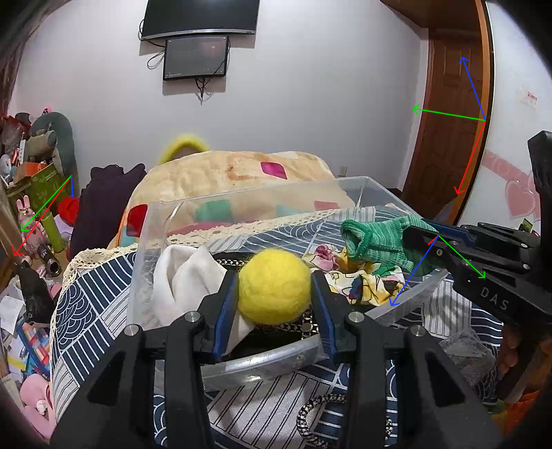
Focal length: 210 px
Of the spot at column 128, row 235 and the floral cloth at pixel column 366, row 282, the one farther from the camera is the spot at column 128, row 235.
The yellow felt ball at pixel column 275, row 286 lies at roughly 107 millimeters from the camera.
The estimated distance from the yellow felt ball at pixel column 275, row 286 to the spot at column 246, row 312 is 22 millimeters.
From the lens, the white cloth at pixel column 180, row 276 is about 115 millimeters away.
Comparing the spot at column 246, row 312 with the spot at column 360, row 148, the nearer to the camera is the spot at column 246, row 312.
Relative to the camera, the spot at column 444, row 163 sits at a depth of 1484 millimeters.
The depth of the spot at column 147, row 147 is 1182 millimeters.
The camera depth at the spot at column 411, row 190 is 1977 millimeters.
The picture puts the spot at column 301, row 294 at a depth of 111 millimeters.
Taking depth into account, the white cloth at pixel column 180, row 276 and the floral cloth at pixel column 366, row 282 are 117 millimeters apart.
